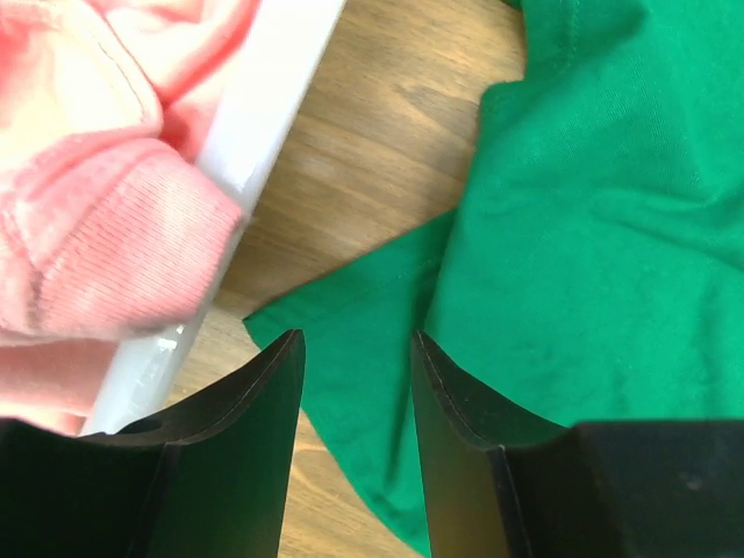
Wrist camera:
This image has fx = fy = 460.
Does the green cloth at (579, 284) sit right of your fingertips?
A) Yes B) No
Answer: A)
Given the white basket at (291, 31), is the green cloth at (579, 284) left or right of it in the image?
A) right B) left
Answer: A)
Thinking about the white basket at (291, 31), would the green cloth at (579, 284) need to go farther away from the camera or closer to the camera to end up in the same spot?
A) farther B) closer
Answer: B)
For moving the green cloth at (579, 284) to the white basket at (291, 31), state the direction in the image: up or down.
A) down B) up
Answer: B)
